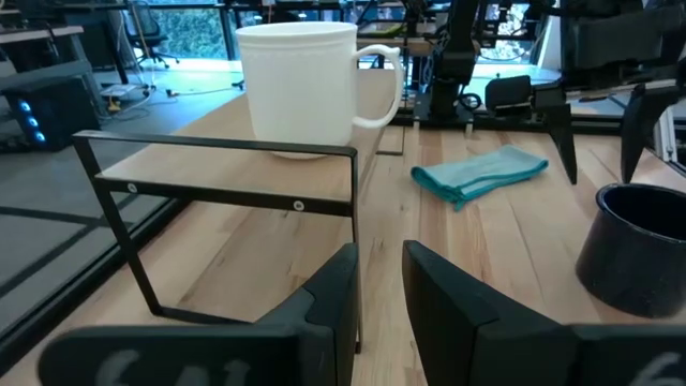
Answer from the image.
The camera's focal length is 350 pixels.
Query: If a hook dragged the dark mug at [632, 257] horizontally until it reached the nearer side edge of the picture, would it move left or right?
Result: Right
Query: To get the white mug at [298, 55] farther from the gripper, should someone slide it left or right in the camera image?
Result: Left
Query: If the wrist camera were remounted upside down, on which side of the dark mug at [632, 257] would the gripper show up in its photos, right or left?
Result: Right
